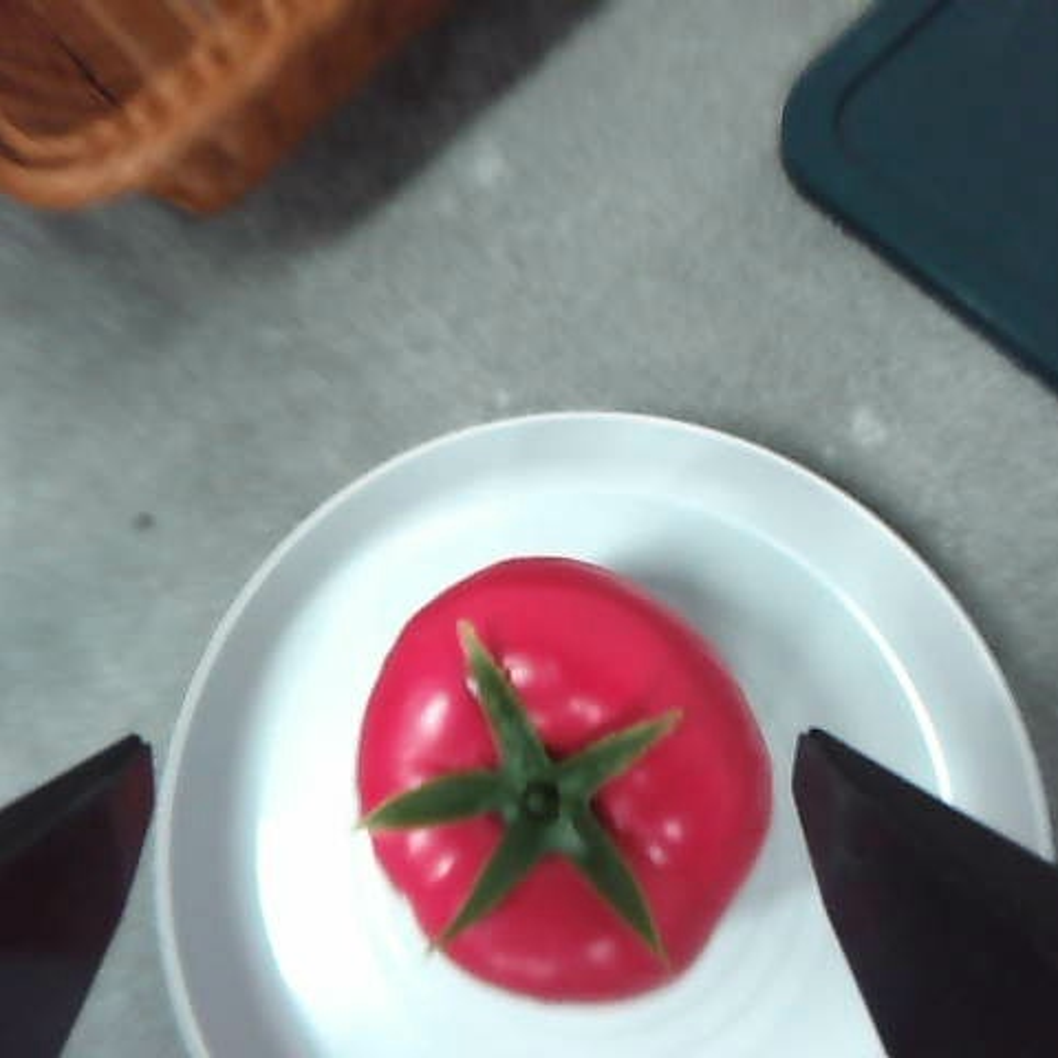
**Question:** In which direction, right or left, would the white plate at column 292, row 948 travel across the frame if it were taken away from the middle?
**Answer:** Left.

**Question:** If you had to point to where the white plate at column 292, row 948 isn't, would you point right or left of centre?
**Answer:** Right.

